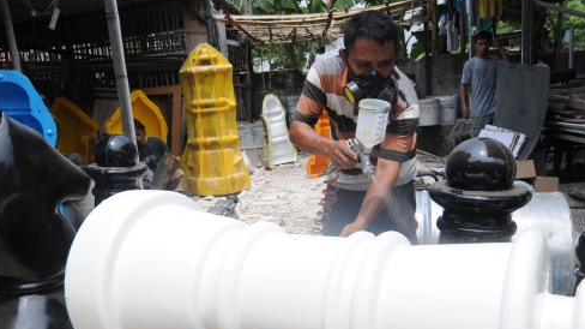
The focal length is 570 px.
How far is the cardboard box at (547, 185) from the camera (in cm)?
655.9
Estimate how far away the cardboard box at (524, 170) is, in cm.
671.5
